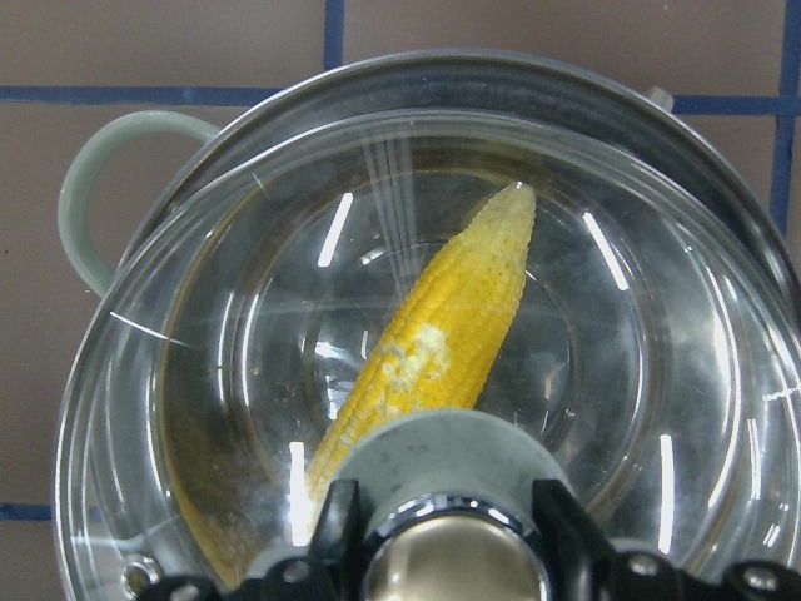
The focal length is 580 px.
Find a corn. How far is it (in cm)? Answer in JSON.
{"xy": [432, 357], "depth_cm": 22.7}
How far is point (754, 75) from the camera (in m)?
0.30
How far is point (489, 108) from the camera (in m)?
0.19
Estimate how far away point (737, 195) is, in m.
0.19
